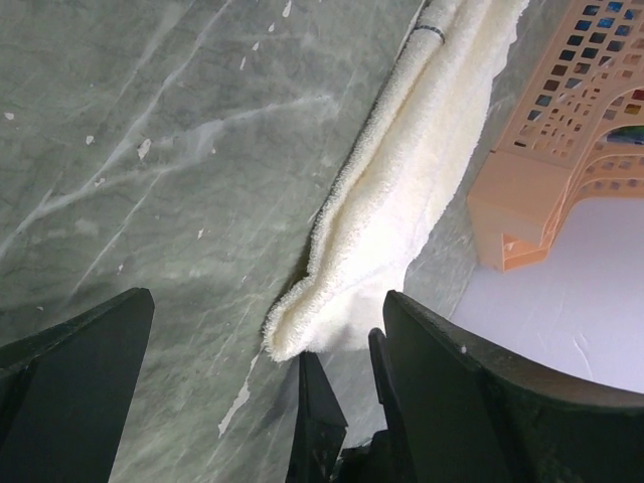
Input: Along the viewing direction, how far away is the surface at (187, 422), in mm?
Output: 232 mm
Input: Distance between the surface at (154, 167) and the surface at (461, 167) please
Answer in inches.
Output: 10.6 in
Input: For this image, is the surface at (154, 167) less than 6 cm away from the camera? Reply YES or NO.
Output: NO
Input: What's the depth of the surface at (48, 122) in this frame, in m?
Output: 0.115 m
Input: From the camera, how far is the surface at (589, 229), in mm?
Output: 781 mm
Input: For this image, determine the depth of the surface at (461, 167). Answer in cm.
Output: 35.7 cm
